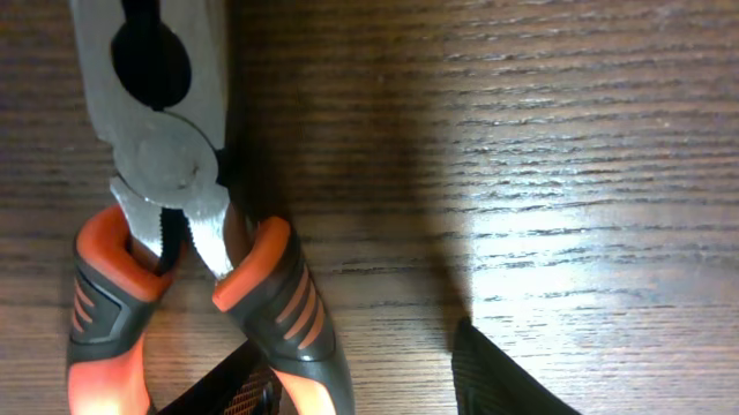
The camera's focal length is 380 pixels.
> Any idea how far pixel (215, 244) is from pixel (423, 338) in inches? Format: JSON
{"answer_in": 2.3}
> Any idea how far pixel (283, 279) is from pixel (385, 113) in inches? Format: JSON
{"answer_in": 1.4}
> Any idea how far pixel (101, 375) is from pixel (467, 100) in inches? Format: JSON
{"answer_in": 3.7}
